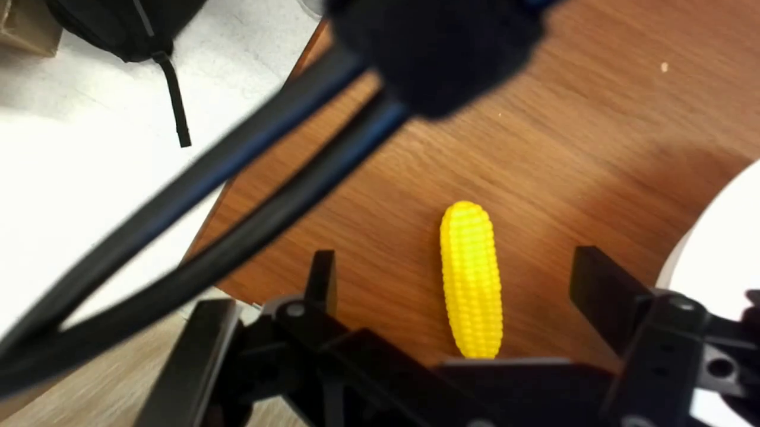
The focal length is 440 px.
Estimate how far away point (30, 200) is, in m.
1.015
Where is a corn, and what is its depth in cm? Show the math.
Location: (472, 279)
Opposite edges: (443, 282), (500, 278)
Span in pixels = √((500 - 443)² + (282 - 278)²) = 57 px
Actual span ≈ 3.0 cm
Depth = focal length · actual span / span in pixels = 440 · 3.0 / 57 = 23.2 cm
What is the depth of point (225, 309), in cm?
11.3
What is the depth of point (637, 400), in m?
0.076
